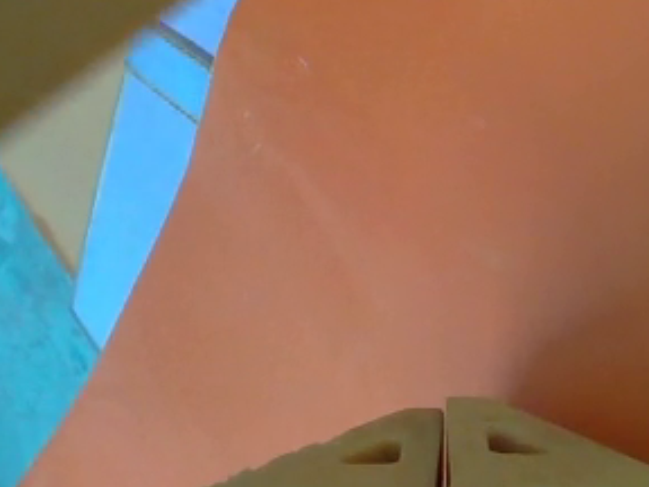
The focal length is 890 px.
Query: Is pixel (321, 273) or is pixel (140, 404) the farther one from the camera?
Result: Pixel (140, 404).
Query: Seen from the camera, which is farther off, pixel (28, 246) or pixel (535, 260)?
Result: Pixel (28, 246).
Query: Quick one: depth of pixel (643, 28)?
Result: About 8.5 cm.
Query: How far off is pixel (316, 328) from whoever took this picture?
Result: About 12.5 cm.
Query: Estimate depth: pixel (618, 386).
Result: About 8.8 cm.
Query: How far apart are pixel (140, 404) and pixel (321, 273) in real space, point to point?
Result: About 5.0 cm.
